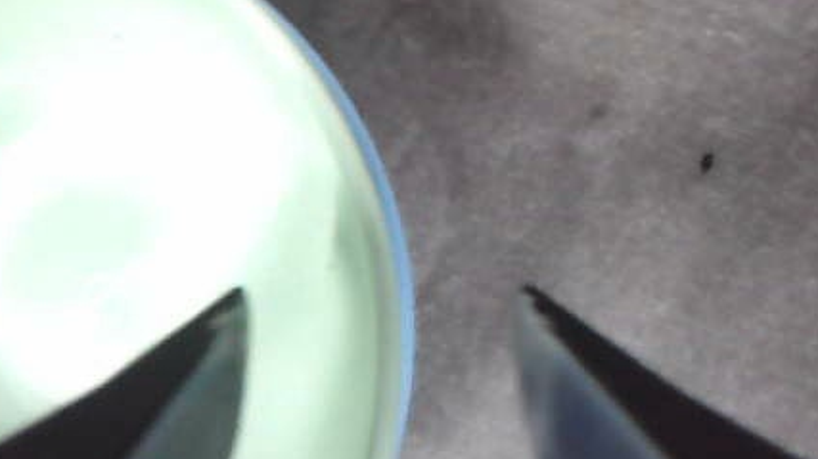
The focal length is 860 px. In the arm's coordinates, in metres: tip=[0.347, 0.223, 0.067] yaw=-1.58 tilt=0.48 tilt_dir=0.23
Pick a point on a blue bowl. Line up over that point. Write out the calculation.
Blue bowl: at (401, 293)
Where the gripper would land: (384, 308)
Offset right in the picture ≈ 0.002 m
Offset up in the picture ≈ 0.002 m
Picture right, in the arm's axes = (cos(yaw), sin(yaw)) = (cos(-1.58), sin(-1.58)) = (-0.009, -1.000)
Picture up, in the arm's axes = (-sin(yaw), cos(yaw)) = (1.000, -0.009)
Move = offset right × picture right + offset up × picture up = 0.002 × (-0.009, -1.000) + 0.002 × (1.000, -0.009) = (0.002, -0.002) m
Goal = tip + move = (0.347, 0.223) + (0.002, -0.002) = (0.349, 0.221) m
Distance to move = √(0.002² + (-0.002)²) = 0.003 m
Lined up before the move (within 0.02 m)? 0.003 < 0.02, so yes
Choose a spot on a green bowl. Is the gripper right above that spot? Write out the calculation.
Green bowl: at (45, 241)
Where the gripper would land: (384, 308)
Offset right in the picture ≈ -0.080 m
Offset up in the picture ≈ 0.008 m
Picture right, in the arm's axes = (cos(yaw), sin(yaw)) = (cos(-1.58), sin(-1.58)) = (-0.009, -1.000)
Picture up, in the arm's axes = (-sin(yaw), cos(yaw)) = (1.000, -0.009)
Move = offset right × picture right + offset up × picture up = -0.080 × (-0.009, -1.000) + 0.008 × (1.000, -0.009) = (0.009, 0.080) m
Goal = tip + move = (0.347, 0.223) + (0.009, 0.080) = (0.356, 0.303) m
Distance to move = √(0.009² + 0.080²) = 0.081 m
Lined up (within 0.02 m)? 0.081 ≥ 0.02, so no
